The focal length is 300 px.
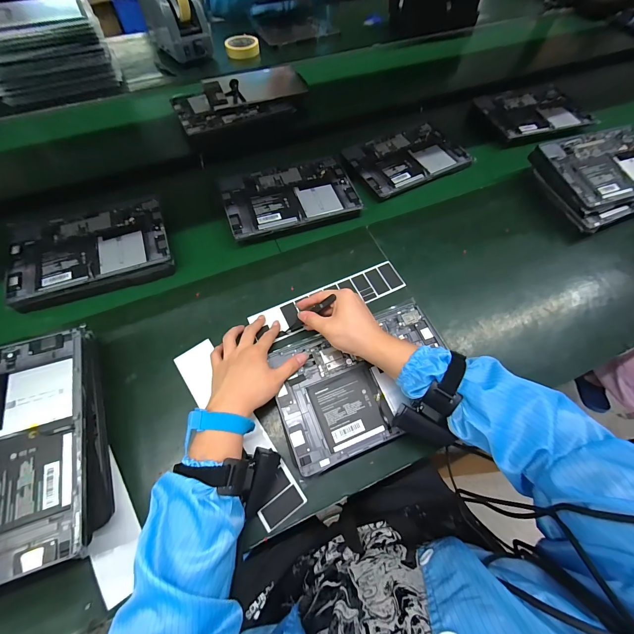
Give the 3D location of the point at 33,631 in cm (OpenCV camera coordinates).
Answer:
(-30.4, 33.8, 32.6)

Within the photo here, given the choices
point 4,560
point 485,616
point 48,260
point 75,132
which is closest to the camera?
point 485,616

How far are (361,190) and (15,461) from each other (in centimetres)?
65.2

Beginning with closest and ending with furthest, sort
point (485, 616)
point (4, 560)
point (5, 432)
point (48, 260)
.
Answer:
1. point (485, 616)
2. point (4, 560)
3. point (5, 432)
4. point (48, 260)

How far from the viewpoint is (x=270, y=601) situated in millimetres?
444

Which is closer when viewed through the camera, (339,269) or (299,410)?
(299,410)

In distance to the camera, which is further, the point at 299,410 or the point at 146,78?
the point at 146,78

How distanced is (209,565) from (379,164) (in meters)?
0.707

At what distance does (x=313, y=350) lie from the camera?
44.5 centimetres

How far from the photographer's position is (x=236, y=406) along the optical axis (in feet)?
1.177

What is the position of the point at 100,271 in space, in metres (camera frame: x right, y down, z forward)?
(-0.358, -0.075, 0.502)

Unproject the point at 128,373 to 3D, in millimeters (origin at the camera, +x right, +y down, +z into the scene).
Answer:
(-278, 84, 448)

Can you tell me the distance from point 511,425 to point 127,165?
45.82 inches

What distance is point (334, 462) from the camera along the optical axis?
1.266 feet

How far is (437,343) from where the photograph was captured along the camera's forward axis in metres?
0.455

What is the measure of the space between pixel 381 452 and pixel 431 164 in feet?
1.953

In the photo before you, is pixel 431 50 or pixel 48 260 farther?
pixel 431 50

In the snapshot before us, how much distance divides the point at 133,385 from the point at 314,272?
32.5 cm

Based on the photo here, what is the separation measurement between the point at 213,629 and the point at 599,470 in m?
0.370

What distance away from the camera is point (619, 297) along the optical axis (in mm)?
528

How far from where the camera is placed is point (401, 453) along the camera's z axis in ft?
1.354

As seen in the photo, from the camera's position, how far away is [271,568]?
46.6cm

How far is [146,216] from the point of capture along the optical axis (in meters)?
0.554
